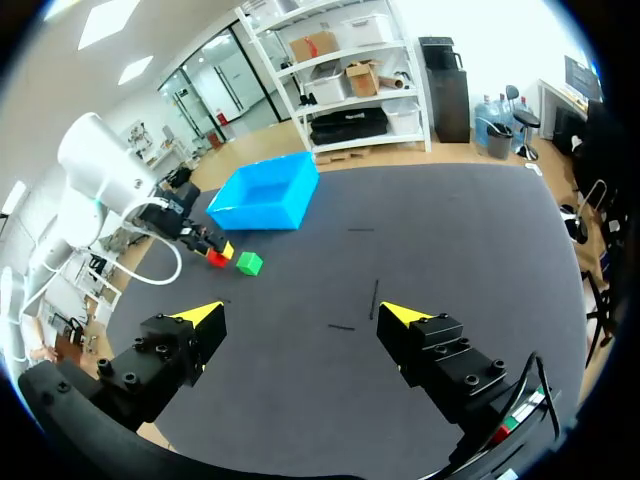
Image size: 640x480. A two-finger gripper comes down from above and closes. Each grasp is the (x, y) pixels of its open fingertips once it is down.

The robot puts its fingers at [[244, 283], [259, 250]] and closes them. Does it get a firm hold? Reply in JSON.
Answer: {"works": true}

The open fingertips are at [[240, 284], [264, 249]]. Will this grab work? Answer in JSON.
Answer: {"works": true}

